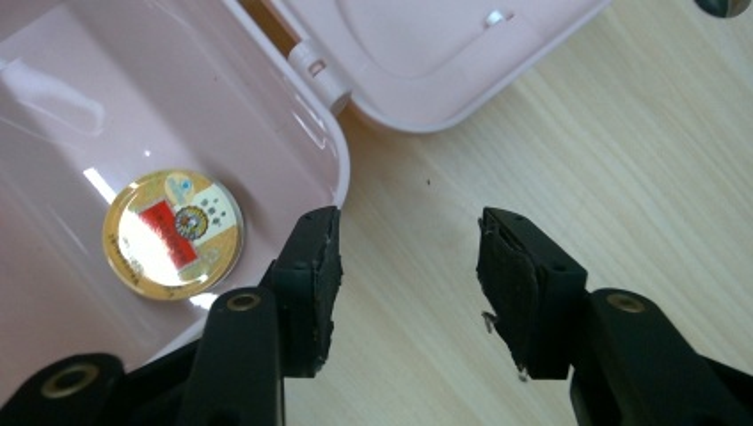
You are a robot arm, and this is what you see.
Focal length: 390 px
Prompt: Set the gripper width for the round herbal candy tin at pixel [173, 220]: how wide is it?
Response: About 7.1 centimetres

Prompt: Give me the depth of the round herbal candy tin at pixel [173, 220].
Response: About 20.2 centimetres

Prompt: how far is it the round herbal candy tin at pixel [173, 220] to the lid at pixel [425, 55]
Response: About 18.1 centimetres

Prompt: How far is the lid at pixel [425, 55] from me, looking through this camera?
Response: About 24.9 centimetres

